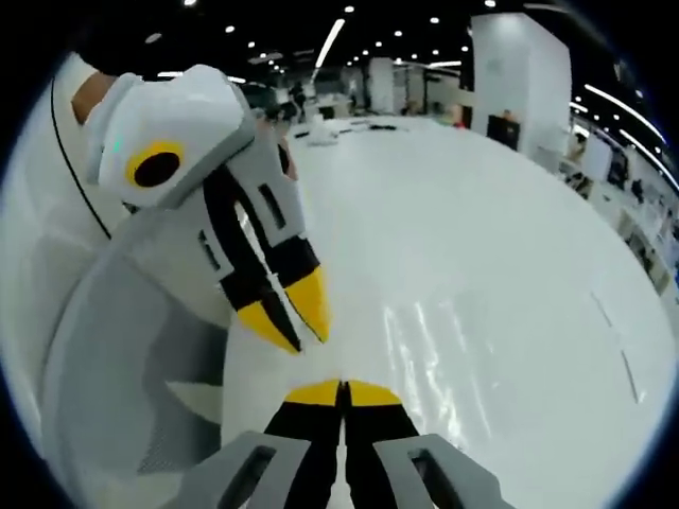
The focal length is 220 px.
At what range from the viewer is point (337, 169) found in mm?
547

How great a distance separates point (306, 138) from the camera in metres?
0.891

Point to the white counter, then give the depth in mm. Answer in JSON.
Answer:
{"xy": [499, 212], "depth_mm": 370}

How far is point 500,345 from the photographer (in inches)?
7.53

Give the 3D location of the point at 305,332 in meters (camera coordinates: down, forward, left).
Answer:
(0.065, 0.229, 0.037)

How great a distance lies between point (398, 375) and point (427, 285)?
119 mm

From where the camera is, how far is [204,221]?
116 mm

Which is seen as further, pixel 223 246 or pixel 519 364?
pixel 519 364

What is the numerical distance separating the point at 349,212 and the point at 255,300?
0.289m

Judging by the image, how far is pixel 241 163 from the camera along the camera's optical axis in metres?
0.107

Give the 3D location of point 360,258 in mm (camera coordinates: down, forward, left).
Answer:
(-17, 303, -27)

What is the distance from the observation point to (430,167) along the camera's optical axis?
1.779 ft

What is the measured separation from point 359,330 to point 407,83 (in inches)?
220.99

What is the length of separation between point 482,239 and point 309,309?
1.050 ft

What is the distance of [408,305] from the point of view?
0.795ft

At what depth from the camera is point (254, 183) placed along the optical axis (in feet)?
0.367

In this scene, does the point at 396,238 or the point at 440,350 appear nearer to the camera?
the point at 440,350

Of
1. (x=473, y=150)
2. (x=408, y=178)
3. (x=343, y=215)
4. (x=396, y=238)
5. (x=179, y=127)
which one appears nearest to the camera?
(x=179, y=127)

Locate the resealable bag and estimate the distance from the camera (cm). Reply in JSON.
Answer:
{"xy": [416, 337], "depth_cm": 21.4}
